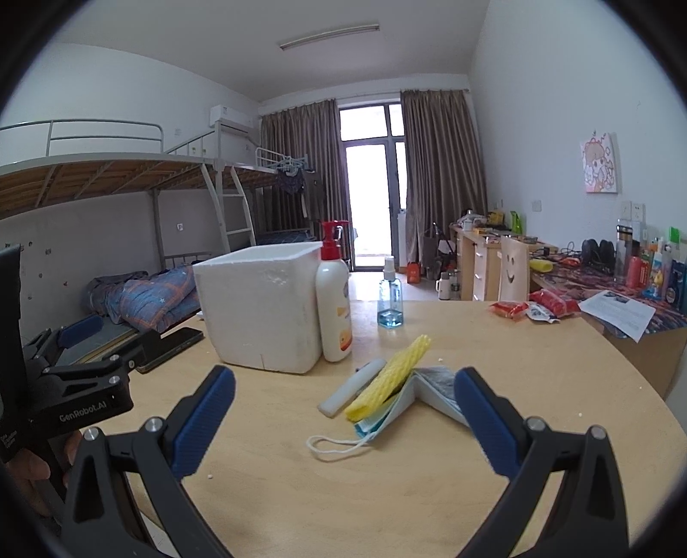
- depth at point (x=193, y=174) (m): 1.898
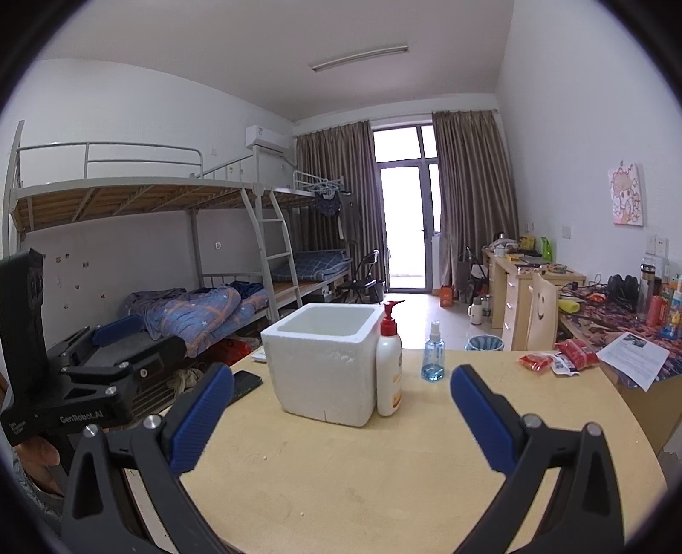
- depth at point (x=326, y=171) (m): 3.884
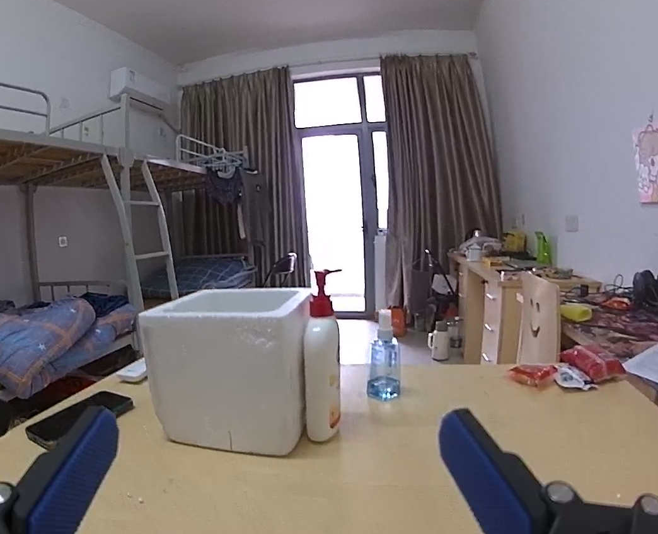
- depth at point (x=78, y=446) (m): 0.074
